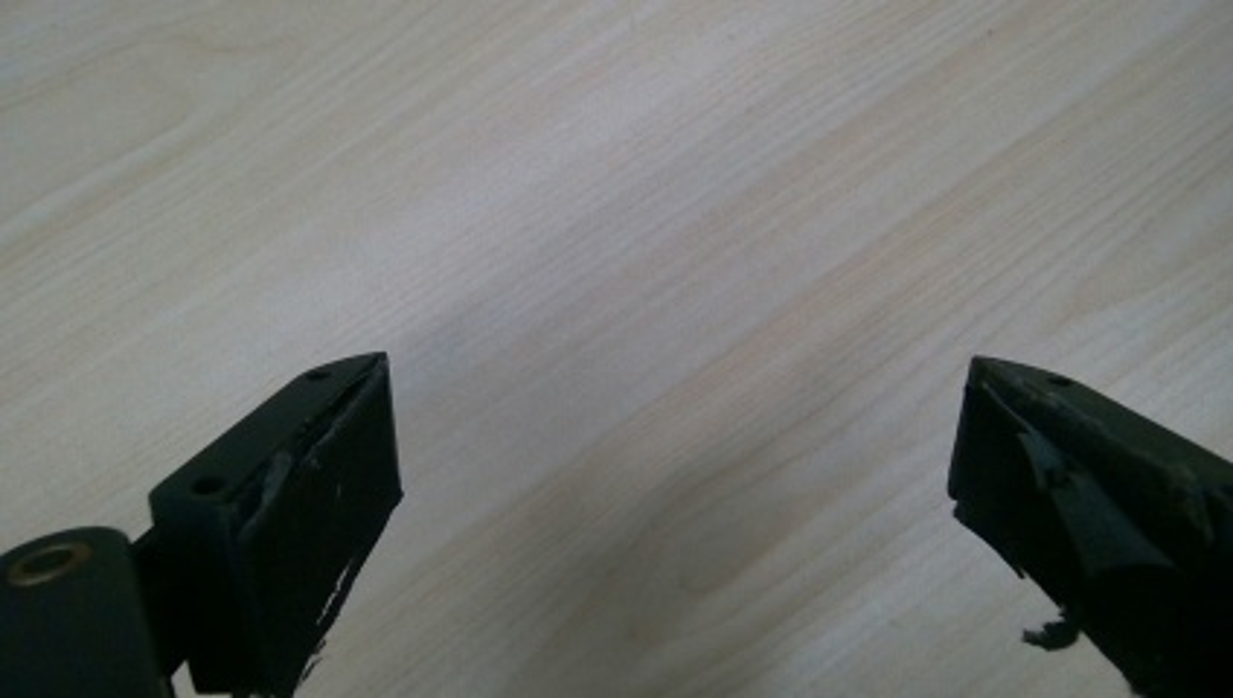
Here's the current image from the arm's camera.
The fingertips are 1.1 in off the tabletop.
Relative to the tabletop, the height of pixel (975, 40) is 0.0 in.
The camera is 5.5 in above the tabletop.
